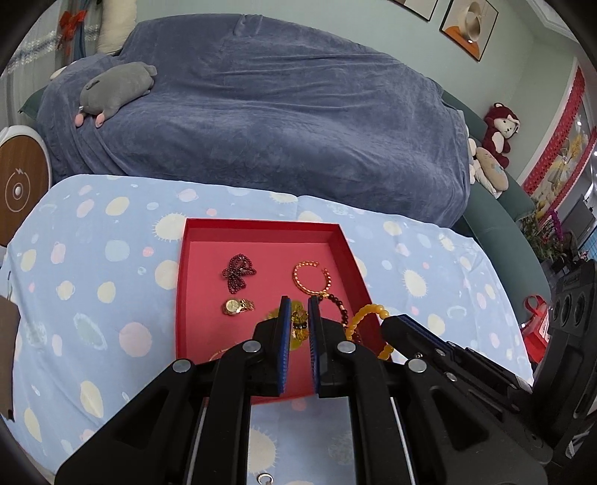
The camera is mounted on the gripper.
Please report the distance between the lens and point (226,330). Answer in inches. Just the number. 10.3
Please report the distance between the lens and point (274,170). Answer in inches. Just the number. 32.2
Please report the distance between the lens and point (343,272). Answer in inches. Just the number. 14.0
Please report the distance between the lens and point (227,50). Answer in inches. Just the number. 33.0
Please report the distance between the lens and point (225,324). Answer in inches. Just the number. 10.5
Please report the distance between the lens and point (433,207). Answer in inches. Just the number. 40.4
